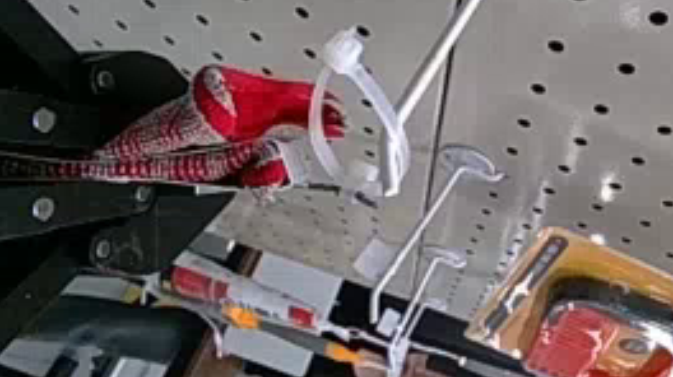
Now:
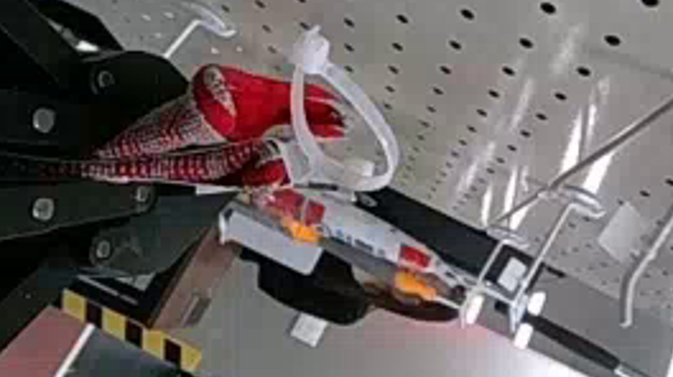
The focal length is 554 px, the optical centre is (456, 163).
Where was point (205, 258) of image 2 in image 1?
[205, 375]
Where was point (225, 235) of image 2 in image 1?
[222, 350]
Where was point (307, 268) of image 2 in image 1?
[301, 372]
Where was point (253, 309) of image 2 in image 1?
out of view
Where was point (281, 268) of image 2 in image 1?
out of view
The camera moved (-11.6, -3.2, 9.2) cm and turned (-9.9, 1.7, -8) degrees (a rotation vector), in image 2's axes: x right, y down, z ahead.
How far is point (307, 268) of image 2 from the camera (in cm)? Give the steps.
Same point in image 1: (301, 372)
Lens distortion: small
With the camera's turn undone = (301, 372) rotated by (9.9, -1.7, 8) degrees = (270, 247)
Parallax in x = 270 − 307 = -37 px
Pixels from centre = 270 − 456 = -186 px
Depth = (focal length × move right − pixels from centre × move ahead) ÷ parallax = (554 × (-11.6) − (-186) × 9.2) ÷ (-37) = (-6426.4 − (-1711.2)) ÷ (-37) = -4715.2 ÷ (-37) = 127.4 cm
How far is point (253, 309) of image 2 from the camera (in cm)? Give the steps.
Same point in image 1: out of view, so can't triangulate
Depth ≈ 251.3 cm
